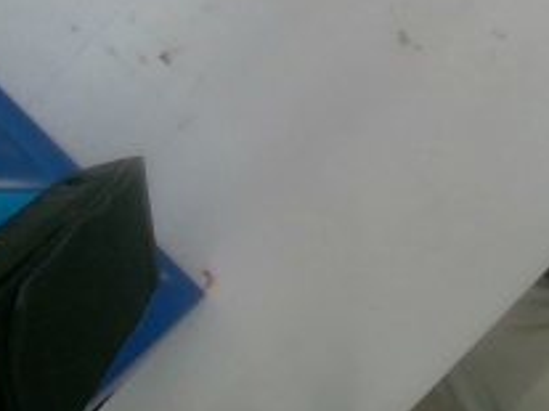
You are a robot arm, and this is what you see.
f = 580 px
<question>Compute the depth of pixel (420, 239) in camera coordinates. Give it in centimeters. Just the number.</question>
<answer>34.2</answer>
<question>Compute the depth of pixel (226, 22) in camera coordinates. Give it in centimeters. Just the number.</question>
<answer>34.5</answer>
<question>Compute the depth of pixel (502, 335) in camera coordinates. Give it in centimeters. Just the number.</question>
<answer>47.3</answer>
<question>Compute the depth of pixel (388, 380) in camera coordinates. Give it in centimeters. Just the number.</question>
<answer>35.1</answer>
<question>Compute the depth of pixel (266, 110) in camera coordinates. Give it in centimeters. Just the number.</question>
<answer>34.6</answer>
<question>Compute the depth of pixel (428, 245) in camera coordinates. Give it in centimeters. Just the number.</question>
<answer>34.2</answer>
